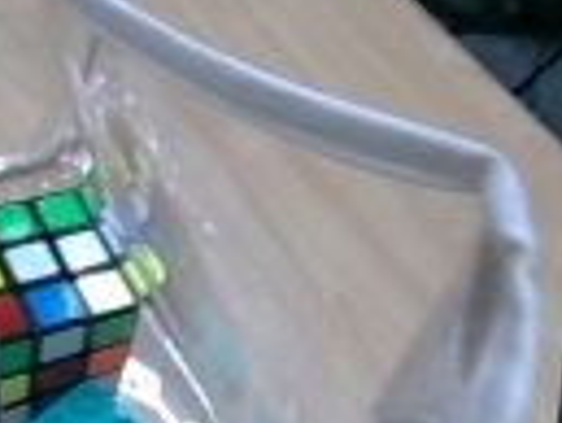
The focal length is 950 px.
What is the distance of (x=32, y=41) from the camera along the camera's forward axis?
18.49 inches

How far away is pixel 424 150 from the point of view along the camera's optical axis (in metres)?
0.16

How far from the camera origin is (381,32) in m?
0.55

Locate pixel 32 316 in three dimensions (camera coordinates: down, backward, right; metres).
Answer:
(0.033, -0.289, -0.078)

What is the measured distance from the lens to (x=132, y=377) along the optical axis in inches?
13.81

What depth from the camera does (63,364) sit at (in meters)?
0.30

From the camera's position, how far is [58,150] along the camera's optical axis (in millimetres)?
417

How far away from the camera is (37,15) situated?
48.3 cm

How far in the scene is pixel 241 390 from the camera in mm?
357

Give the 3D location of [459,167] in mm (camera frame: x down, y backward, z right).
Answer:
(-6, -154, 28)

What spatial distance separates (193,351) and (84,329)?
0.247 ft

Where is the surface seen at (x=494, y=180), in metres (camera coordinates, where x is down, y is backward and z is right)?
(-0.004, -0.152, 0.033)

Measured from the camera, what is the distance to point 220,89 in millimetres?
167

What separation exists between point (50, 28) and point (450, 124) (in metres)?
0.21
